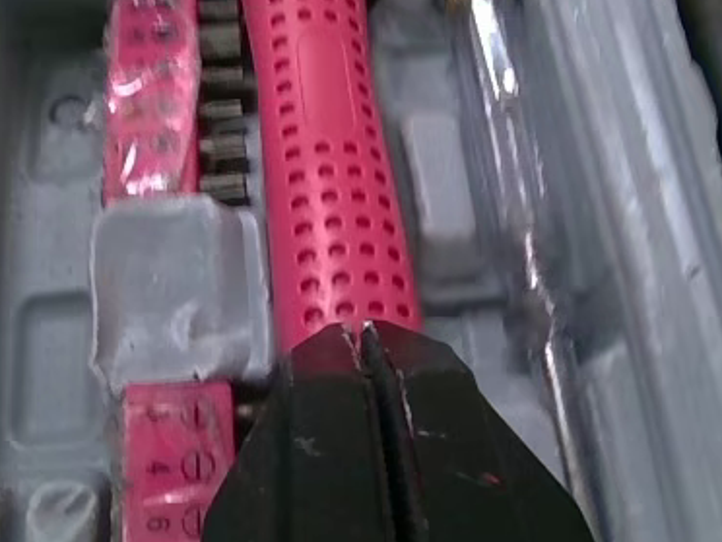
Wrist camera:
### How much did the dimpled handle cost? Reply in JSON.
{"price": null, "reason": "can't tell from the photo"}

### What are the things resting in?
A grey molded plastic tray

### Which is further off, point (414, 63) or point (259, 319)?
Point (414, 63)

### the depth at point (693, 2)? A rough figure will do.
6 in

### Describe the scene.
A grey molded tray holds a pink handle with rows of dark dimples, pink holders with a row of metal bits, and a shiny metal rod on the right. Black gripper fingers reach in from the bottom, in front of the lower end of the pink handle.

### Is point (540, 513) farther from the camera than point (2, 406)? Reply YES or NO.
NO

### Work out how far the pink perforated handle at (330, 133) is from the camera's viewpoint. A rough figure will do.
5 in

